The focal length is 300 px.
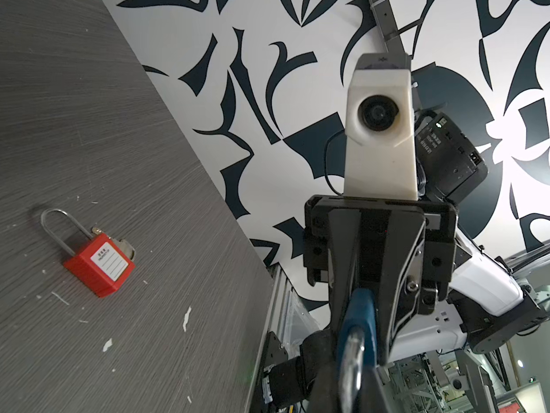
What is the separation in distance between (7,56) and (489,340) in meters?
0.657

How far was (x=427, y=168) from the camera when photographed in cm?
22.6

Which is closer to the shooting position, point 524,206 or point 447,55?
point 447,55

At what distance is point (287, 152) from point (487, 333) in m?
0.507

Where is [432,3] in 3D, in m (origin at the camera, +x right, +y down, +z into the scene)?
(0.309, -0.376, 0.542)

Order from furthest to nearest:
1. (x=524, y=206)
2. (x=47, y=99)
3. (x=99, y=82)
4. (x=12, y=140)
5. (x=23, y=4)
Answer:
(x=524, y=206), (x=99, y=82), (x=23, y=4), (x=47, y=99), (x=12, y=140)

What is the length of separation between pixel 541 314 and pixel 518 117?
44.5 cm

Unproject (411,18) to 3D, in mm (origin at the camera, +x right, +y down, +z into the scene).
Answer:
(272, -352, 556)

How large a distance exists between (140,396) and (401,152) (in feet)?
1.078

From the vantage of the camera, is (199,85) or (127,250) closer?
(127,250)

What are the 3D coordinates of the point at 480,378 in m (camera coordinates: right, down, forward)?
(0.473, 0.375, 0.588)

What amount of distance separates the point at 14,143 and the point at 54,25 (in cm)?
19.8

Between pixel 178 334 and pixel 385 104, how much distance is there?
366 millimetres

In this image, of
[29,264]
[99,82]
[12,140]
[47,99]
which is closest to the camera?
[29,264]

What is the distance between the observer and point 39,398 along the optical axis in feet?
0.853

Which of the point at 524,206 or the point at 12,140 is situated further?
the point at 524,206

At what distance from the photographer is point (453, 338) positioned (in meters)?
0.396

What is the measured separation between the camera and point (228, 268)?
0.569 meters

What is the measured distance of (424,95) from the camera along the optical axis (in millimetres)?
595

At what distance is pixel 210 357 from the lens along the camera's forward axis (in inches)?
16.89

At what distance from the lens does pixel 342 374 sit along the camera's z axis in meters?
0.080

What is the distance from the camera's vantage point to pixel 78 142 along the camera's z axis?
40.1cm

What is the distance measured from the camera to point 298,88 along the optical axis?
0.637 metres
